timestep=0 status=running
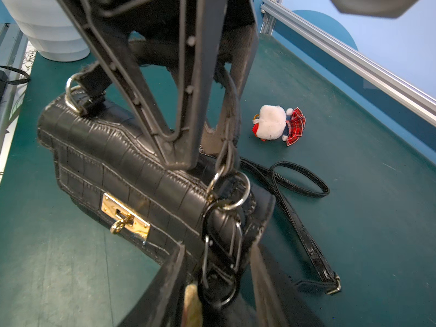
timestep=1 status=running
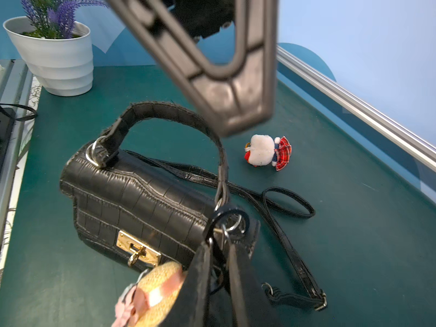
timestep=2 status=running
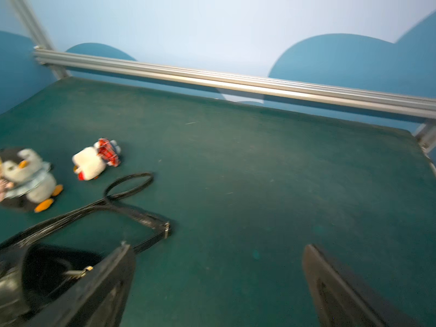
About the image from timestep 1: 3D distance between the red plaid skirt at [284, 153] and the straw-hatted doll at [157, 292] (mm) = 313
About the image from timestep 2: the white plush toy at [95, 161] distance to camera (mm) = 385
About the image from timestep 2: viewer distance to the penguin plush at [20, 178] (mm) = 309
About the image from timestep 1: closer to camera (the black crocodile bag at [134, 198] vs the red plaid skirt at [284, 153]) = black crocodile bag
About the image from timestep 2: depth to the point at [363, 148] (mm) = 455
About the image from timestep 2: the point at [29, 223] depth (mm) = 339
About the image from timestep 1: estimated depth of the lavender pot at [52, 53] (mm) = 338
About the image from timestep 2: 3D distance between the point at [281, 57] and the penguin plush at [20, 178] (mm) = 592
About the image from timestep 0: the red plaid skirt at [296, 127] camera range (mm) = 325
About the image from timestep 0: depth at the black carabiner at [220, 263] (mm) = 113
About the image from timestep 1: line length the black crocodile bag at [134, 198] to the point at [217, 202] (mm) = 69
